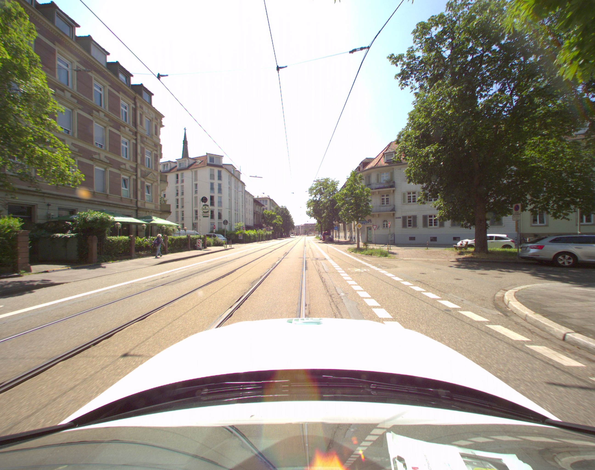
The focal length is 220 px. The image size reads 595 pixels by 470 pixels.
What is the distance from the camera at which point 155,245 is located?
14.9 metres

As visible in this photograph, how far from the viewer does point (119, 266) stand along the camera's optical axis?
461 inches

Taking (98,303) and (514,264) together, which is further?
(514,264)

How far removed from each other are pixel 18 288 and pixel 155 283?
391 centimetres

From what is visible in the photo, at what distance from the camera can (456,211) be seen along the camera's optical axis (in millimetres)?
15446

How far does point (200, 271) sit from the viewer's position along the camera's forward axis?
9.78 meters

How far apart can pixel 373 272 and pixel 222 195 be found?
4314cm

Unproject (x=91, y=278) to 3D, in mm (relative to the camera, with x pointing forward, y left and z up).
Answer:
(8945, 8460, -1790)

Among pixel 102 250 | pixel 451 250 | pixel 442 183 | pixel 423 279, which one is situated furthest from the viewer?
pixel 451 250

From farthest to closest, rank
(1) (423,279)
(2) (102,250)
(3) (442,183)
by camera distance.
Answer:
(3) (442,183), (2) (102,250), (1) (423,279)

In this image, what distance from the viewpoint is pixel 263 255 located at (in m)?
16.6

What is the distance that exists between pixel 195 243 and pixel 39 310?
1854 cm

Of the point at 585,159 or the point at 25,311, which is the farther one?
the point at 585,159

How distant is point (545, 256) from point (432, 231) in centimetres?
2054

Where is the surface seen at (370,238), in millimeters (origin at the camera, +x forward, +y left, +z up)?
(34431, -10703, -676)

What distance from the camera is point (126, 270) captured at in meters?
10.9

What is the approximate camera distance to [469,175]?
14.2 m

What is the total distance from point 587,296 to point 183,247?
23.8m

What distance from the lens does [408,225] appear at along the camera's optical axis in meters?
31.0

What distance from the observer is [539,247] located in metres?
10.2

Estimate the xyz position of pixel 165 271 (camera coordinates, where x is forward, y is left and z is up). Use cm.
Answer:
(1020, 626, -172)

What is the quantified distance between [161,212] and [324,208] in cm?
2743

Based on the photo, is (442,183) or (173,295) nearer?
(173,295)
